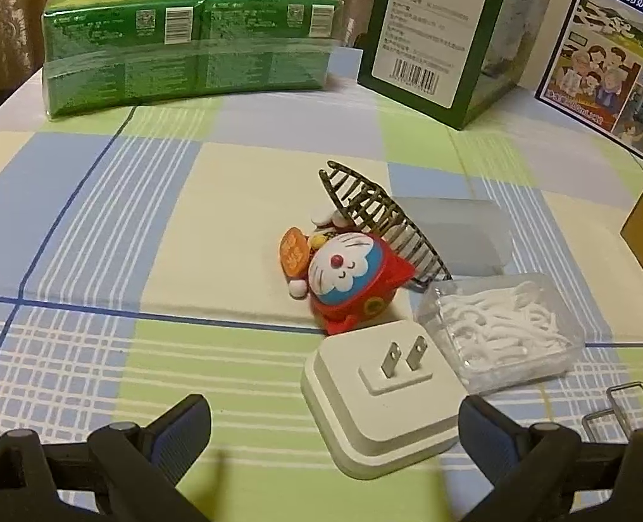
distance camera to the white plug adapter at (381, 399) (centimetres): 18.2
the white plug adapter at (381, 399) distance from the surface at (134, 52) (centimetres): 32.0
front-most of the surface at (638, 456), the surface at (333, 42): surface at (638, 456)
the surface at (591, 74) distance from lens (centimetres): 51.0
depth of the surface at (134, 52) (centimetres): 33.1
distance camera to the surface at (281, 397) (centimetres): 20.4
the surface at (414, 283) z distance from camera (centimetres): 25.8
